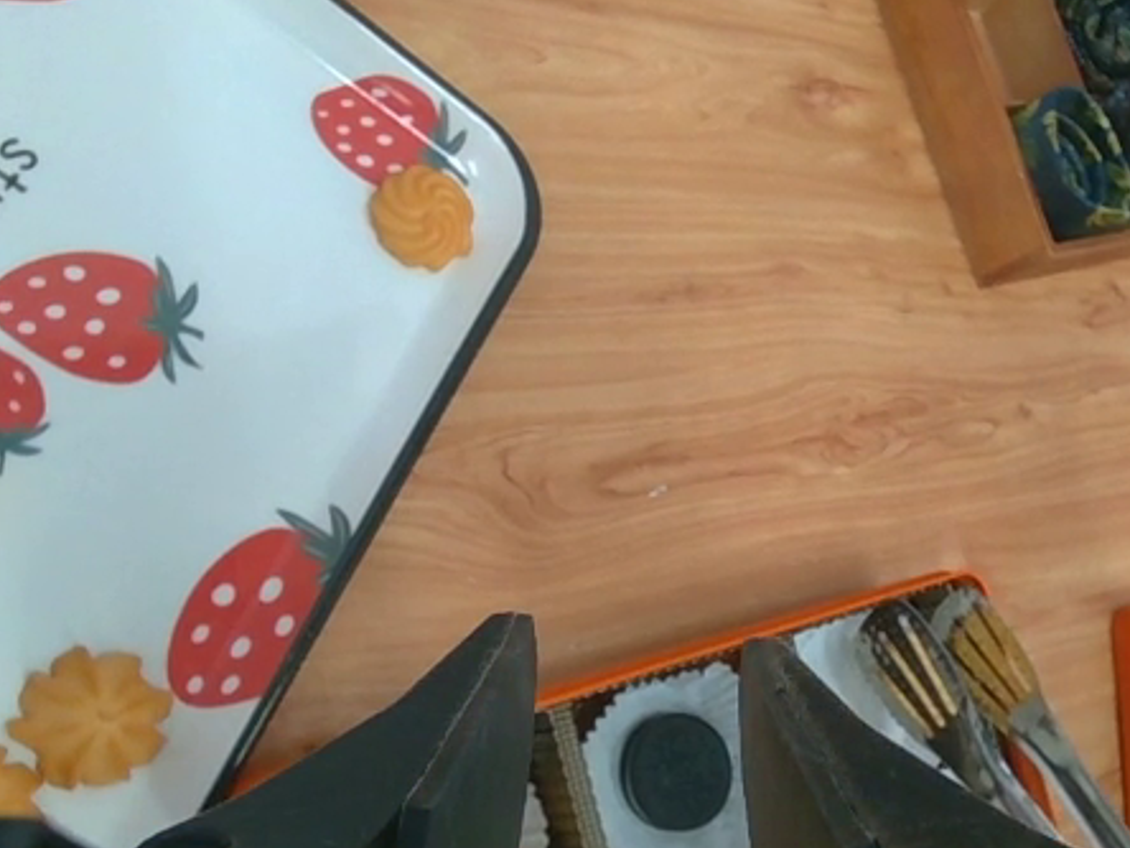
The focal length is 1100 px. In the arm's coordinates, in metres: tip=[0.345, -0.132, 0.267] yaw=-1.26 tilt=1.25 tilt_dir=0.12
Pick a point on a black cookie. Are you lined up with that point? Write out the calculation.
Black cookie: at (673, 765)
Going straight down, the gripper lands at: (241, 767)
Gap right in the picture: about 0.159 m
Gap up in the picture: about 0.012 m
Picture right, in the arm's axes = (cos(yaw), sin(yaw)) = (cos(-1.26), sin(-1.26)) = (0.306, -0.952)
Picture up, in the arm's axes = (-sin(yaw), cos(yaw)) = (0.952, 0.306)
Move = gap right * picture right + gap up * picture up = 0.159 * (0.306, -0.952) + 0.012 * (0.952, 0.306) = (0.060, -0.148) m
Target = tip + move = (0.345, -0.132) + (0.060, -0.148) = (0.405, -0.280) m
Distance to move = sqrt(0.060^2 + (-0.148)^2) = 0.160 m
Lined up (within 0.02 m)? 0.160 >= 0.02, so no
